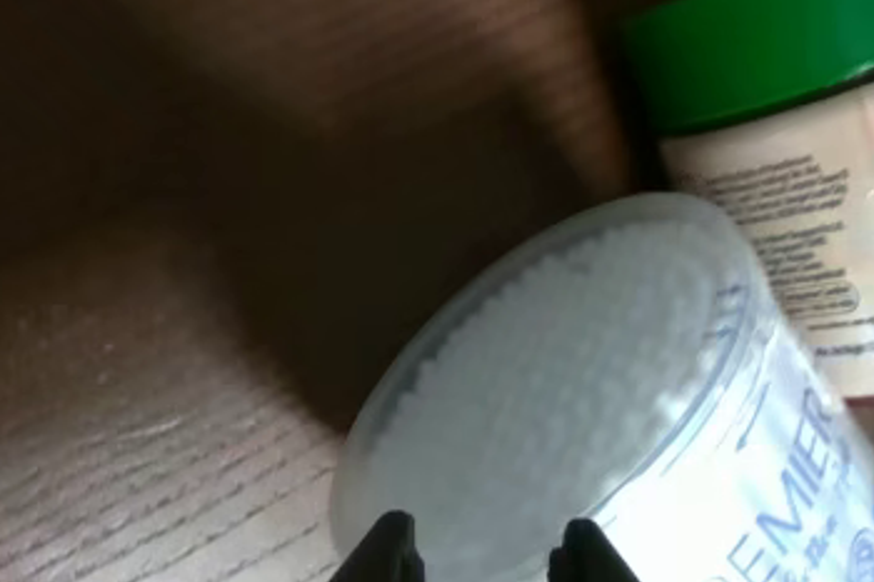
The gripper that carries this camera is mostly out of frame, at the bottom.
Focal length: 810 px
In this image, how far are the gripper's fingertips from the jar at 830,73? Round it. approx. 0.10m
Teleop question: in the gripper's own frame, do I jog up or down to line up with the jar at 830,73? up
